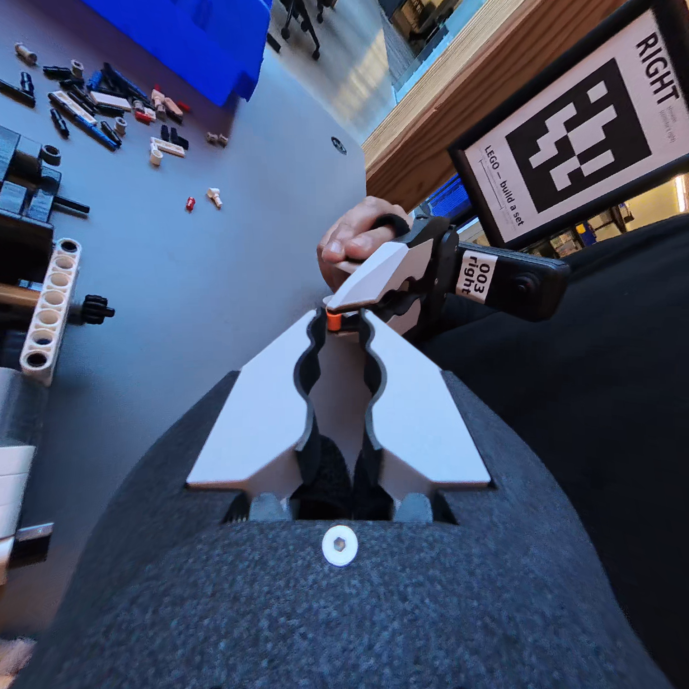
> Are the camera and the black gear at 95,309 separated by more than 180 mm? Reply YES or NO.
NO
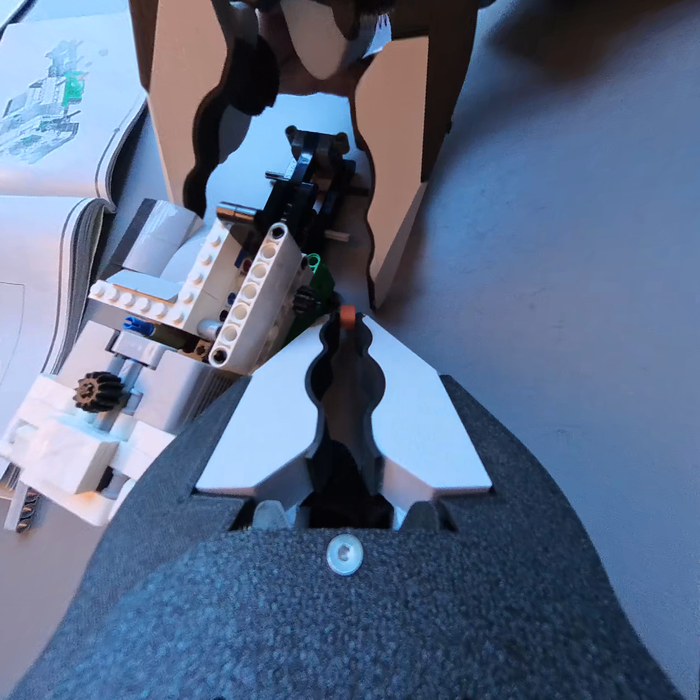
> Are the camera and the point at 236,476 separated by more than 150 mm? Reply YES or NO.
NO
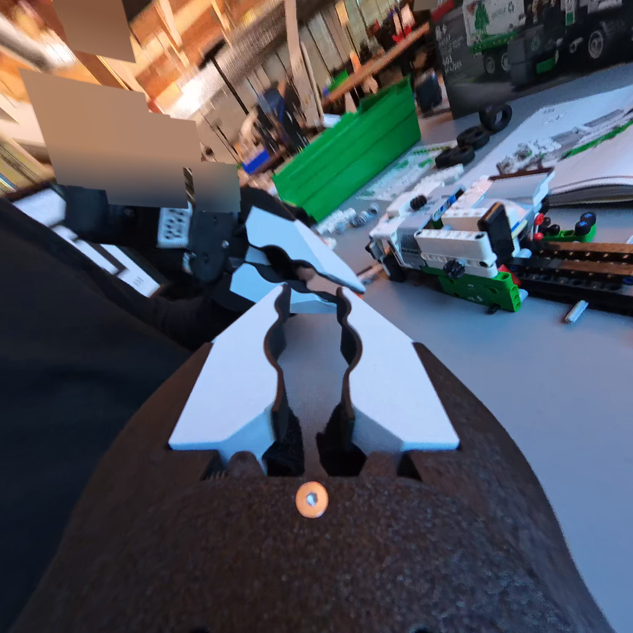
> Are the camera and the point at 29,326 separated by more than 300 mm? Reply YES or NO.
NO
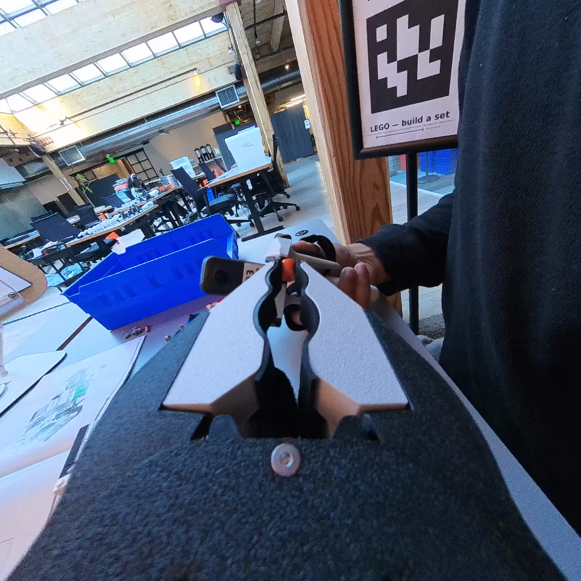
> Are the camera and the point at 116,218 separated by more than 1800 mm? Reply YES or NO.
YES
